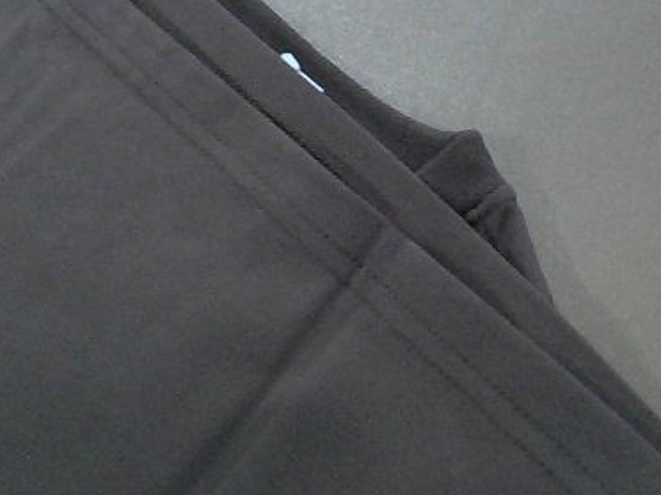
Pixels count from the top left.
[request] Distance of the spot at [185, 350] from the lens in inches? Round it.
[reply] 9 inches.
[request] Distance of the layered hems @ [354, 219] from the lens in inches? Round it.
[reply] 9 inches.
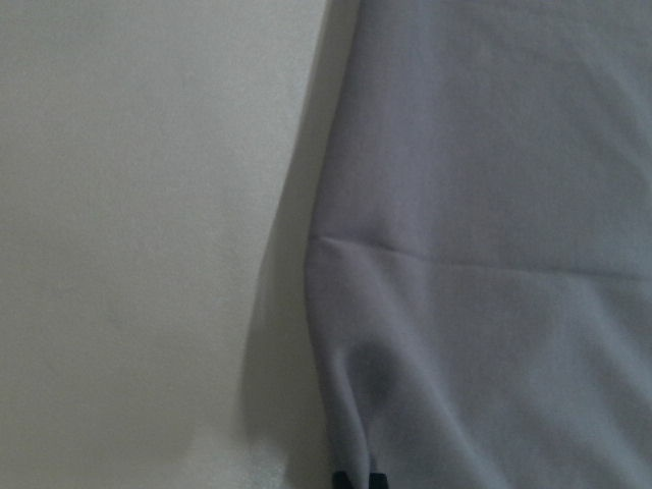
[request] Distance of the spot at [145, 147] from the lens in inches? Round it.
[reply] 6 inches.
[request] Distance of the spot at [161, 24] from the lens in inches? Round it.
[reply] 6 inches.
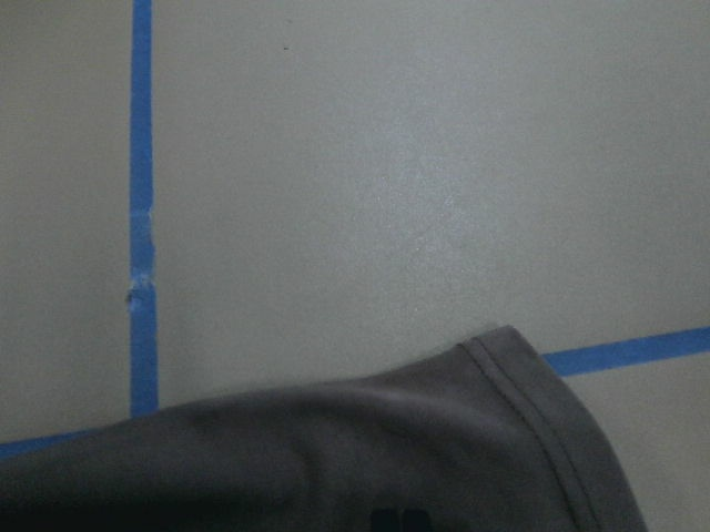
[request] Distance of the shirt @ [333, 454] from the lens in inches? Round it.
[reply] 7 inches.
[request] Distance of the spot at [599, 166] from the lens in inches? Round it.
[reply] 10 inches.
